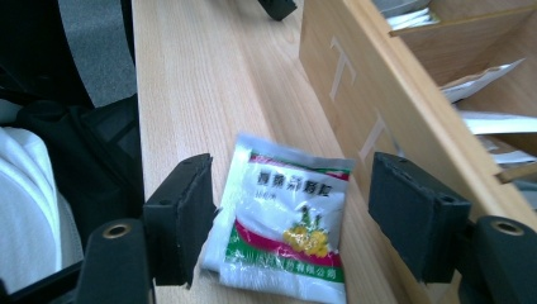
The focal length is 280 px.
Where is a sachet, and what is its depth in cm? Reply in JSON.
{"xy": [285, 231], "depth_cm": 14.2}
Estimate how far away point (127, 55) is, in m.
1.173
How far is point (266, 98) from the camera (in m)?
0.197
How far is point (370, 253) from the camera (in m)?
0.142
